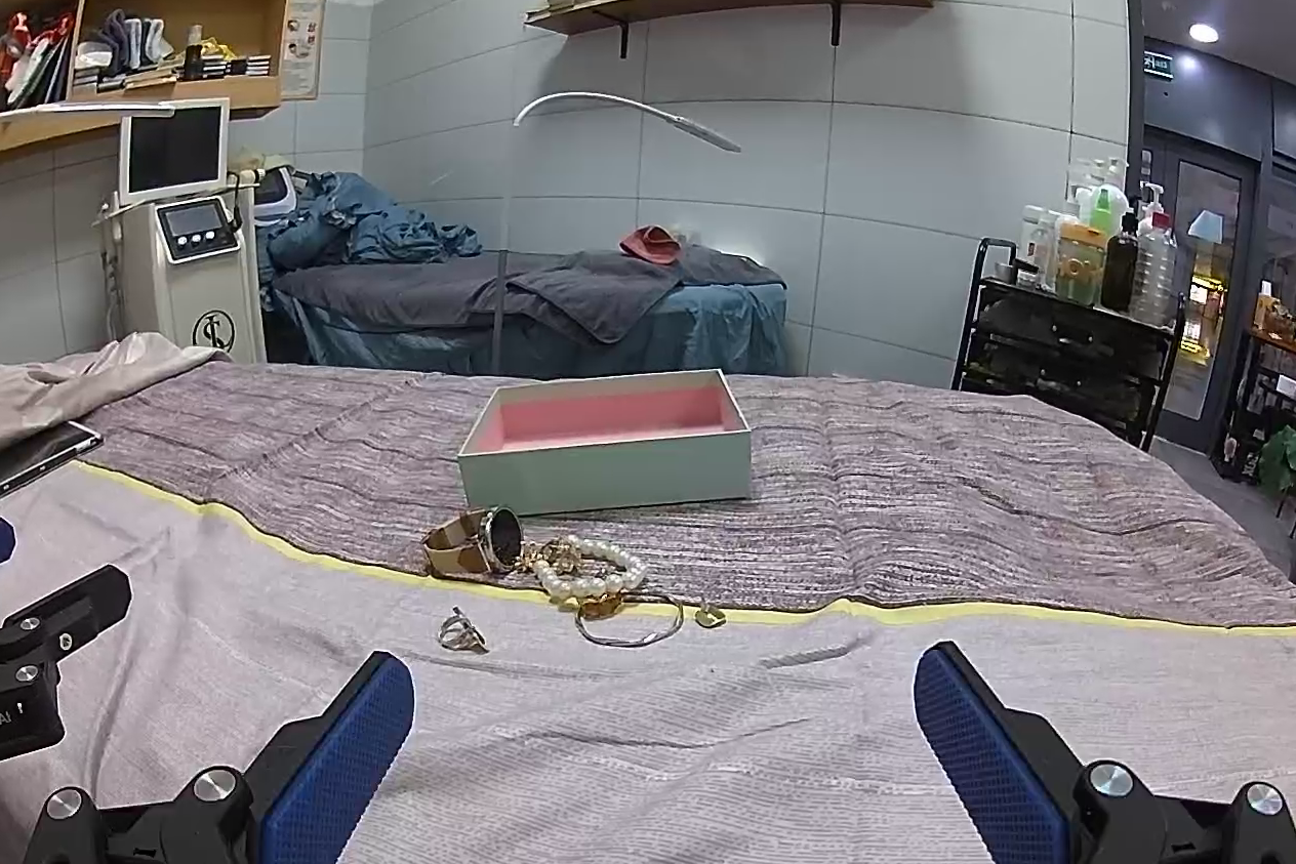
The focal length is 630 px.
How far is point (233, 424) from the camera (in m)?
0.568
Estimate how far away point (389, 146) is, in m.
2.384
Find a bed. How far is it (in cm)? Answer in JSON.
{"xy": [666, 807], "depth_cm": 19.7}
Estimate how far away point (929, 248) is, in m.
1.325
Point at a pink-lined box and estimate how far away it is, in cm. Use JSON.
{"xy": [605, 449], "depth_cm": 40.8}
